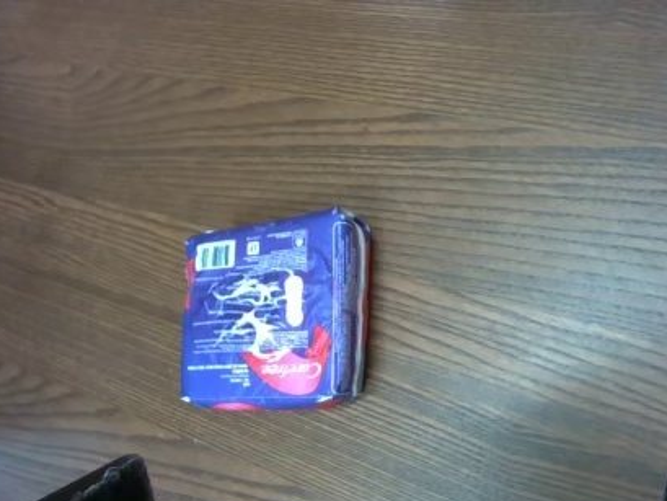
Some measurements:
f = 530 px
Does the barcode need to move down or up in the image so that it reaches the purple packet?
down
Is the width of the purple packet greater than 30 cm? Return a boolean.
false
